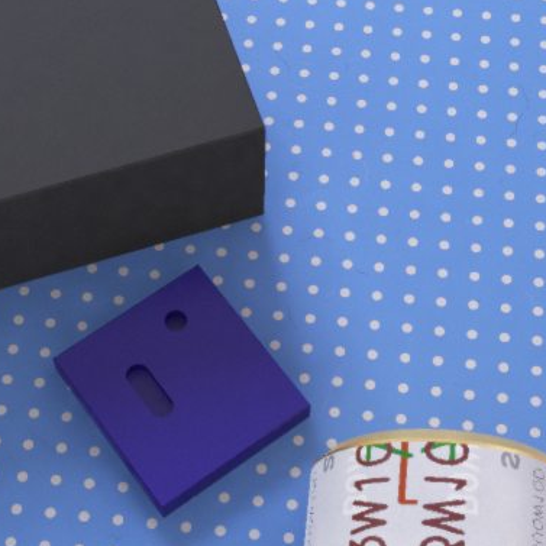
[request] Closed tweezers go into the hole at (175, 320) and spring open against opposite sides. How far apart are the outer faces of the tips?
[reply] 7 mm
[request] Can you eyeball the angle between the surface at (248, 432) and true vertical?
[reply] 90 degrees
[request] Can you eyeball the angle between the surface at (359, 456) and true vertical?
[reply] 49 degrees
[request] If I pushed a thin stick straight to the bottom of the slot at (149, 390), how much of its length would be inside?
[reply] 4 mm
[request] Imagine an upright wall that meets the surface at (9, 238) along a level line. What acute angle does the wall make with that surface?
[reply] 0 degrees
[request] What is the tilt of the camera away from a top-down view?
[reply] 26 degrees
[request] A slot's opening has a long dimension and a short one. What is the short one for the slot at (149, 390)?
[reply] 7 mm
